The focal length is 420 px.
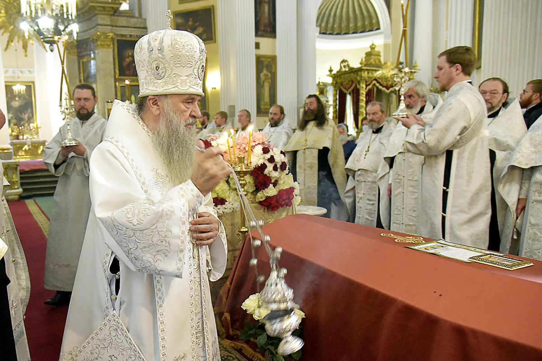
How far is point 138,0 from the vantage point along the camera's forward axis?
13.7 m

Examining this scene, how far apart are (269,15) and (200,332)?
11.9 m

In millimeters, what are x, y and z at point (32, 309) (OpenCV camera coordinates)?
(-2103, 1140, 3674)

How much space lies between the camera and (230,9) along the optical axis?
1225cm

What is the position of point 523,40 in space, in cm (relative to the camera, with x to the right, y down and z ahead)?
(318, -176, 524)

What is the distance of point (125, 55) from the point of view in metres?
13.9

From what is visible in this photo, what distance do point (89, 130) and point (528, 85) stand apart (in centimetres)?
451

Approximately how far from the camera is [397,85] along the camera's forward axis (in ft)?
12.9

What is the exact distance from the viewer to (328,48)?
744 inches

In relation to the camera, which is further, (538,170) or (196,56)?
(538,170)

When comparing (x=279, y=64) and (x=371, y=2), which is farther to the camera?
(x=371, y=2)

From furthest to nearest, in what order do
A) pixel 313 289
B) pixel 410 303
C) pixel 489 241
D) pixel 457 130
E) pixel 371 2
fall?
1. pixel 371 2
2. pixel 489 241
3. pixel 457 130
4. pixel 313 289
5. pixel 410 303

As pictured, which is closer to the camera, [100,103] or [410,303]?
[410,303]

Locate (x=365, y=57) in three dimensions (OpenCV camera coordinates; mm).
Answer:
(3481, -4511, 15336)

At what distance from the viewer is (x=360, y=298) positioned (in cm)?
171

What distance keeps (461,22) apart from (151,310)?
6.71 meters

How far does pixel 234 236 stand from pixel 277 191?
1.61ft

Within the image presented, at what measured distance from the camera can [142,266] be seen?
1.40 m

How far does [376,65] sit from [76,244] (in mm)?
13662

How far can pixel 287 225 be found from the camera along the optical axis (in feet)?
8.76

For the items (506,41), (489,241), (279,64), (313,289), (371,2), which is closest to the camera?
(313,289)

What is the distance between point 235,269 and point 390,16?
616 inches

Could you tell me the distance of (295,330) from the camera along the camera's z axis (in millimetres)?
1915
